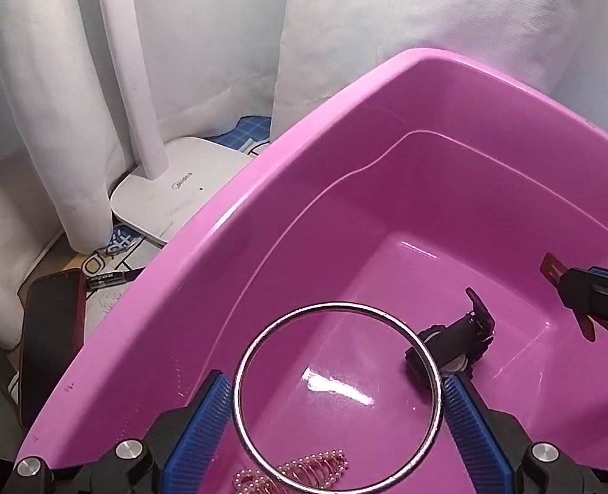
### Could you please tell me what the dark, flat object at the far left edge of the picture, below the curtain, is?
It looks like a smartphone with a reddish edge.

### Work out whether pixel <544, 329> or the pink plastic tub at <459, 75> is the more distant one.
pixel <544, 329>

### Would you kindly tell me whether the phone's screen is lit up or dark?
It is dark.

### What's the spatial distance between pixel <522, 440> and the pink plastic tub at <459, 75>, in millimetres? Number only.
241

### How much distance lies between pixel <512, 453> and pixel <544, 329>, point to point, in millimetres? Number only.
303

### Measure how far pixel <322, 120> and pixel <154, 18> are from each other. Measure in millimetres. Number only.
227

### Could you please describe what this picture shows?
A gripper with blue-and-black fingers holds a metal ring over a pink plastic tub containing a beaded hair clip and a black object, with white curtains, a white stand base and a phone beside it.

